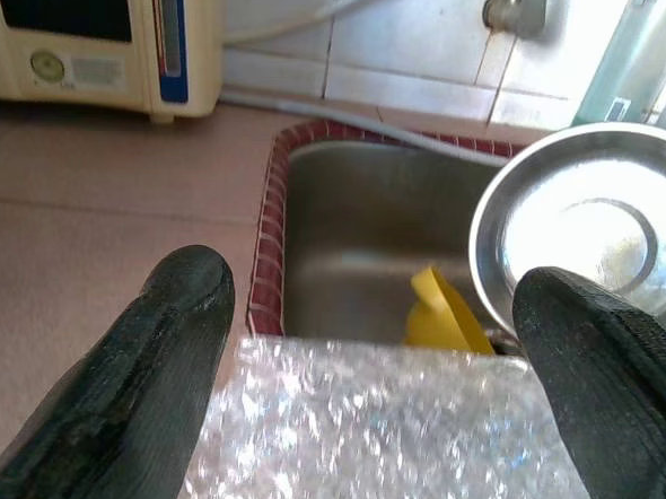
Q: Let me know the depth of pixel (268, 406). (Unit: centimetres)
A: About 12.0 centimetres.
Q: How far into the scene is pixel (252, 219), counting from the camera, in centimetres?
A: About 27.3 centimetres.
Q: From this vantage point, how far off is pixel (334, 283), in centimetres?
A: About 44.8 centimetres.
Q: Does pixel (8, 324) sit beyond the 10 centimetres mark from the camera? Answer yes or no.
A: Yes.
